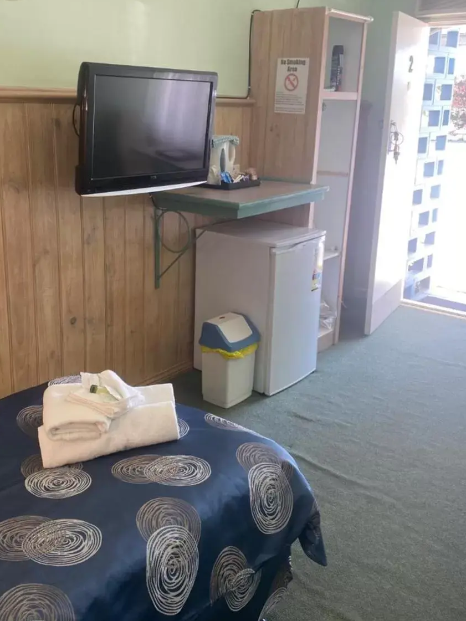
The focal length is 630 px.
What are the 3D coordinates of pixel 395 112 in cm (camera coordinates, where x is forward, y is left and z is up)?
(366, -95, 116)

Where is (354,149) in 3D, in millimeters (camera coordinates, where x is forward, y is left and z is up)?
(3538, -686, 908)

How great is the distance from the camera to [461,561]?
2101 millimetres

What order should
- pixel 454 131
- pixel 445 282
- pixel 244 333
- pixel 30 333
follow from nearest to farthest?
pixel 30 333 < pixel 244 333 < pixel 445 282 < pixel 454 131

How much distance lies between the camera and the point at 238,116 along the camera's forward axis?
3.22 metres

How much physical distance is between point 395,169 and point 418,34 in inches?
32.3

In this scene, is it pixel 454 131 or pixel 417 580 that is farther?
pixel 454 131

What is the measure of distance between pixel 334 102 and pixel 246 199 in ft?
4.17

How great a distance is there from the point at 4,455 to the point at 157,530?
0.49 metres

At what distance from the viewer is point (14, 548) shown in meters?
1.30

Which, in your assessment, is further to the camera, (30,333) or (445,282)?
(445,282)

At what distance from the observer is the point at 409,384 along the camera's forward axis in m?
3.29

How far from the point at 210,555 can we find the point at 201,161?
5.63ft

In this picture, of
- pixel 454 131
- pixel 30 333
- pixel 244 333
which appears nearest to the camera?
pixel 30 333

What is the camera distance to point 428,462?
2.63 metres

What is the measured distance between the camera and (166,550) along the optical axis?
137 centimetres

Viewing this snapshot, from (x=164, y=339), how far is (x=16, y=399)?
1.28m

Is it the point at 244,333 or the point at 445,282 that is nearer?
the point at 244,333

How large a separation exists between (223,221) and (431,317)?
1768 mm

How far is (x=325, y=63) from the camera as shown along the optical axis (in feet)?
10.5

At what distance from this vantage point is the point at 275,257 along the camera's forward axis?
2840 millimetres

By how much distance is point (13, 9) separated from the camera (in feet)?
6.74

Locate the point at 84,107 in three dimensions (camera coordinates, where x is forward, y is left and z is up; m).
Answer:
(2.04, 0.49, 0.67)
